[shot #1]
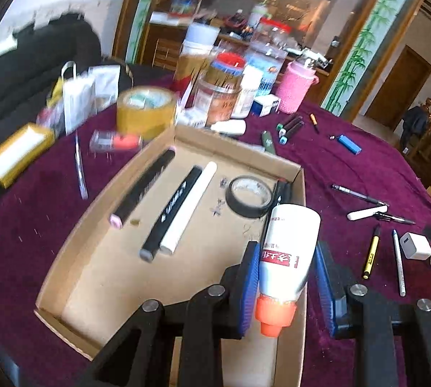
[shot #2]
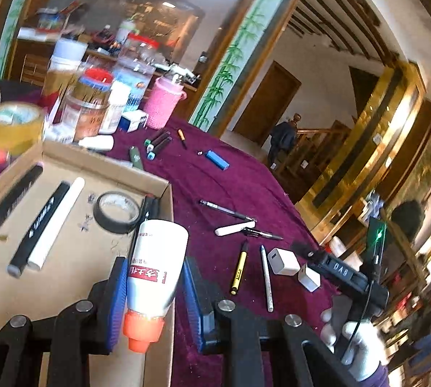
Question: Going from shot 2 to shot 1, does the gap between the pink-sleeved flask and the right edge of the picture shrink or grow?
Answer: Shrink.

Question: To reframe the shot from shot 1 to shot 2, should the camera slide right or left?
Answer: Right.

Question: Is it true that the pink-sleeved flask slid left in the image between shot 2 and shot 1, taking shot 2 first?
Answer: No.

